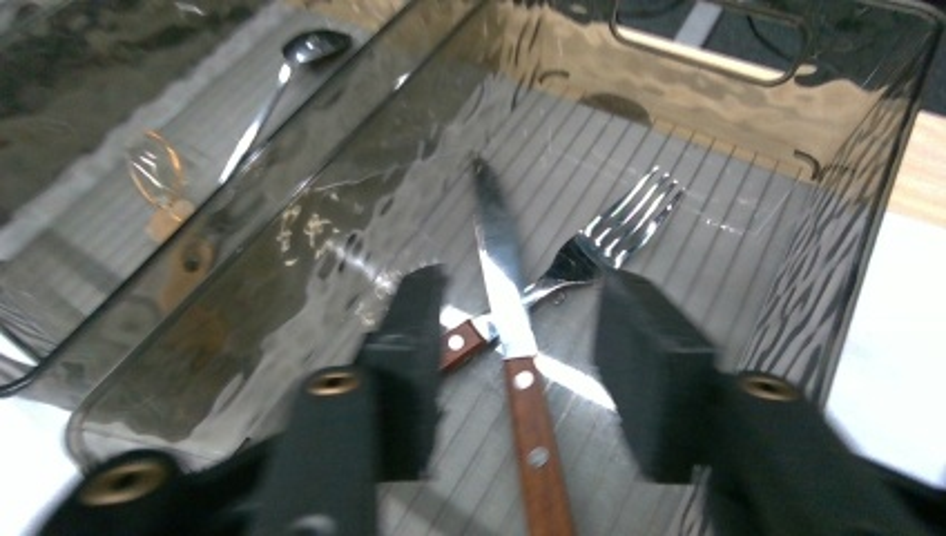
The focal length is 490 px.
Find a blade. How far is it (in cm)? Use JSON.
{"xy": [498, 240], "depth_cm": 21.9}
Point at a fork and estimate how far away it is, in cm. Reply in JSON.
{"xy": [621, 228], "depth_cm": 22.0}
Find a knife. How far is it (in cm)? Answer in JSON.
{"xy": [534, 432], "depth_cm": 17.6}
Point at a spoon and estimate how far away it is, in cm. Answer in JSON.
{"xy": [317, 45], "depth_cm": 28.6}
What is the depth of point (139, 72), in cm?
25.9
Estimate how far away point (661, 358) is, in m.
0.074
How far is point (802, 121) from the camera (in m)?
0.213
